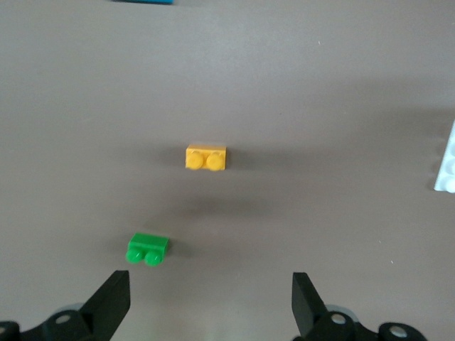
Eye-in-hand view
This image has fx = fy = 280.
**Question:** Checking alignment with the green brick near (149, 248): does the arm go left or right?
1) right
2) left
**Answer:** 2

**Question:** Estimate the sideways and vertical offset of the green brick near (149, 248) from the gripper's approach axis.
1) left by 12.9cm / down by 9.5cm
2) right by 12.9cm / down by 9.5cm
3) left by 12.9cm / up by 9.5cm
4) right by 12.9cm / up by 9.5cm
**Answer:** 1

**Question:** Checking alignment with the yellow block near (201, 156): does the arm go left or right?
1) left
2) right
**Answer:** 1

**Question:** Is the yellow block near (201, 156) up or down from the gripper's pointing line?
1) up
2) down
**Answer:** 1

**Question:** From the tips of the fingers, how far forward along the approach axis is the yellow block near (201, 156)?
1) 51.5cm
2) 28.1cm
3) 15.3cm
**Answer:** 2

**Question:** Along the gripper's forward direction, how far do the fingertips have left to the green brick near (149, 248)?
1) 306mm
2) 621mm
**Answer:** 1

